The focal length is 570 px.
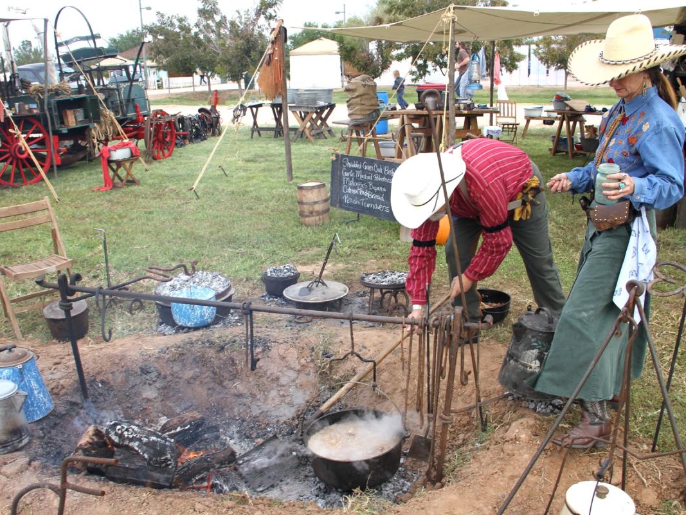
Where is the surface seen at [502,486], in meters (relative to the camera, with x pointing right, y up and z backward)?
(0.74, -1.06, -2.64)

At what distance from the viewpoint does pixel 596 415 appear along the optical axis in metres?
2.82

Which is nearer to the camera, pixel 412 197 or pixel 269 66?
pixel 412 197

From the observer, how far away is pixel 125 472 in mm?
3042

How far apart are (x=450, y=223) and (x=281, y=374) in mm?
2199

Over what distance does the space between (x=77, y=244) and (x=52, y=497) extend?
4921mm

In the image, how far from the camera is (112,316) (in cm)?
506

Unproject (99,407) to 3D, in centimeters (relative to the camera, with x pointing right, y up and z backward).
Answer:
(-161, -99, -380)

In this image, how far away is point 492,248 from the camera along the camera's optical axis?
116 inches

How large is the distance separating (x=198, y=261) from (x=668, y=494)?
484 cm

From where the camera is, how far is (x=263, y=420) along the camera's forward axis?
151 inches

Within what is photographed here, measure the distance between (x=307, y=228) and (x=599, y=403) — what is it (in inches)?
193

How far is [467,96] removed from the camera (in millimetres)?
12579

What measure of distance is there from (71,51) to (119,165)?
15.9ft

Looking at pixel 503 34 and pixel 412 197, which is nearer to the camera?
pixel 412 197

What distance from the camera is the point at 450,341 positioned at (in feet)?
8.65

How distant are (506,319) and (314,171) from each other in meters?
7.24

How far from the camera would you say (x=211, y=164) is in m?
12.4

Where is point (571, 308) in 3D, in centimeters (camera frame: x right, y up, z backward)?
(109, -24, -272)

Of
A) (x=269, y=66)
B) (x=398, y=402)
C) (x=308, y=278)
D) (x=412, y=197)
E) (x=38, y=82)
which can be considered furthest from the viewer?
(x=38, y=82)

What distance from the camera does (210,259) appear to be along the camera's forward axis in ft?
20.5

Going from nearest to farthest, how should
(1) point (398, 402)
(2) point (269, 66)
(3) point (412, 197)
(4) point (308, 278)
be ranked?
(3) point (412, 197) < (1) point (398, 402) < (4) point (308, 278) < (2) point (269, 66)

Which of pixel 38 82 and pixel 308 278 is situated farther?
pixel 38 82
